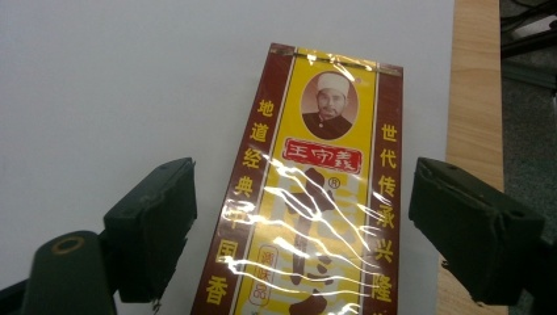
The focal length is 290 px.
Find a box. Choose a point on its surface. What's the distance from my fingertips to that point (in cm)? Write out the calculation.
Where the fingertips would meet: pixel (300, 173), depth ≈ 11.2 cm
Box: pixel (302, 259), depth ≈ 8.7 cm
Ahead = object depth − fingertip depth = 8.7 − 11.2 = -2.5 cm
Right of the fingertips ≈ -0.1 cm
Down from the fingertips ≈ 2.5 cm
Total distance = √(ahead² + right² + down²) = √((-2.5)² + (-0.1)² + 2.5²) = 3.5 cm
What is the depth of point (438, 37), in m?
0.169
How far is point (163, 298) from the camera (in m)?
0.103
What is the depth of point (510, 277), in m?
0.061
